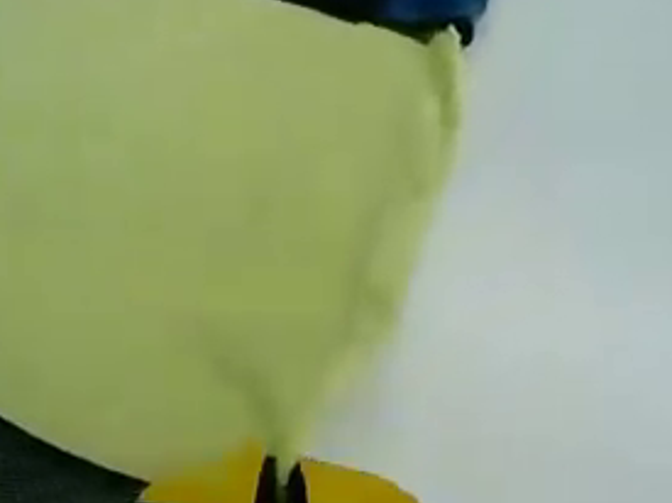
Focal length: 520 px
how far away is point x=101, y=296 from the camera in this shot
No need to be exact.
roughly 19 cm
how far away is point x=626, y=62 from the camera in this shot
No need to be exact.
roughly 23 cm
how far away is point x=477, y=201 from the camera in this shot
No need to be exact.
roughly 21 cm
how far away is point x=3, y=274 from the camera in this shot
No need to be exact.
roughly 19 cm
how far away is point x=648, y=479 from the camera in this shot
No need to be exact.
roughly 17 cm
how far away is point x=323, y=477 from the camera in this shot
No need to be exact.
roughly 10 cm
